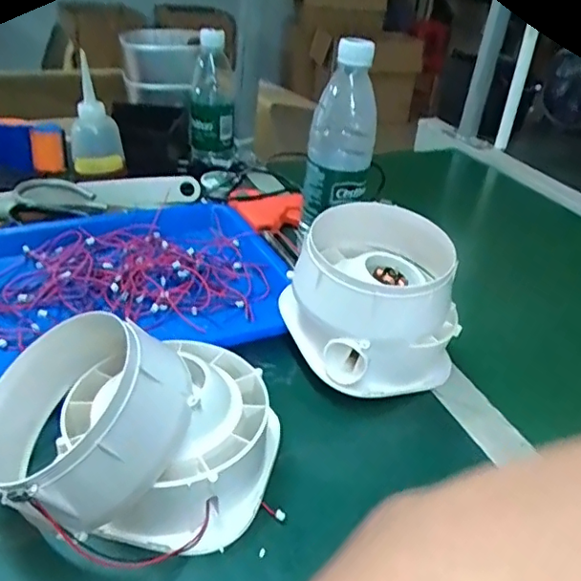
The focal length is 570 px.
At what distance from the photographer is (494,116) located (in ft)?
3.252

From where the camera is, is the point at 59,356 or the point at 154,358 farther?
the point at 59,356

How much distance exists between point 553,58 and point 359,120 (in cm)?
70.7

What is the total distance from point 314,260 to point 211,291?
14.9 centimetres

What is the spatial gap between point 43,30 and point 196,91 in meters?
1.805

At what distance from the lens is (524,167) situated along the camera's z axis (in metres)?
1.007

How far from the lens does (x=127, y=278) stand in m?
0.538

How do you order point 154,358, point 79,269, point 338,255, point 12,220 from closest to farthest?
point 154,358
point 338,255
point 79,269
point 12,220

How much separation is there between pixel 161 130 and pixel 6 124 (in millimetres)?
200

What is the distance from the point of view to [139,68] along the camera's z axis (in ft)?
2.649

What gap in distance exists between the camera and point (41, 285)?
0.523 m

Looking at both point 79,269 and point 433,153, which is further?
point 433,153

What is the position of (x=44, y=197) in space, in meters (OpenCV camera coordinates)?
(-0.275, -0.104, 0.632)

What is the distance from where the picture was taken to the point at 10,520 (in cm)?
33.7

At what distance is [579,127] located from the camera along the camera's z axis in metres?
1.078

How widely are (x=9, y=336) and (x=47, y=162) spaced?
0.349 metres

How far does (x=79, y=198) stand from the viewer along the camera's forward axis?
0.653 metres

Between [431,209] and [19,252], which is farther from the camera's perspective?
[431,209]

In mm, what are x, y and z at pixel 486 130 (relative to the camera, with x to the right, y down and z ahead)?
(349, -284, 1004)

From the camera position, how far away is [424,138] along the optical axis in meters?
1.122

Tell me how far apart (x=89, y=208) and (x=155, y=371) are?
0.389 m

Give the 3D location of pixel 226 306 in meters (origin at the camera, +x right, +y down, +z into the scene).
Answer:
(-0.059, 0.015, 0.527)

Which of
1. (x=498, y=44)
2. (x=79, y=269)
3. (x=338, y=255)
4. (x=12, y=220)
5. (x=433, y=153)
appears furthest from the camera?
(x=433, y=153)
